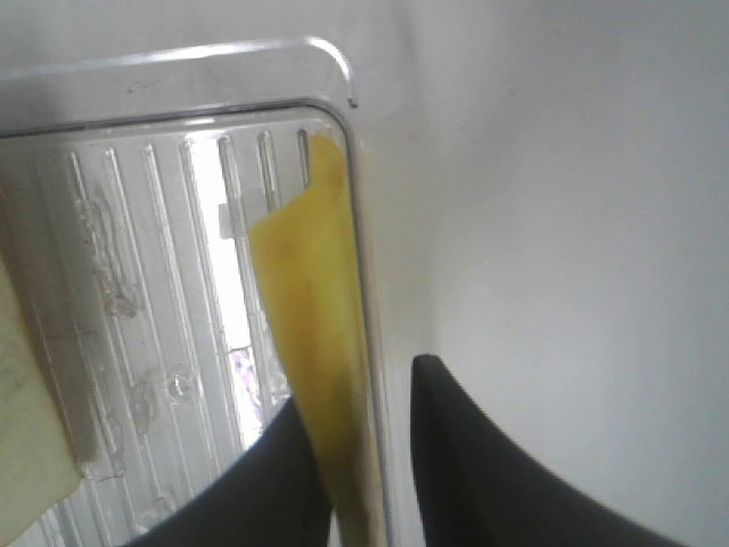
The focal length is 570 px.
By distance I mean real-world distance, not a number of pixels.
> Find the distance between the spot at pixel <476, 202> and the spot at pixel <693, 326>. Round it. Tell me briefly.
I get 3 inches.
> how far away is the spot at pixel <648, 181> from the spot at pixel <383, 359>
Round it. Tell me briefly.
Roughly 4 inches.
> what's the real distance the spot at pixel <178, 250> to the spot at pixel <653, 242>
Round it. Tell me briefly.
About 6 inches.
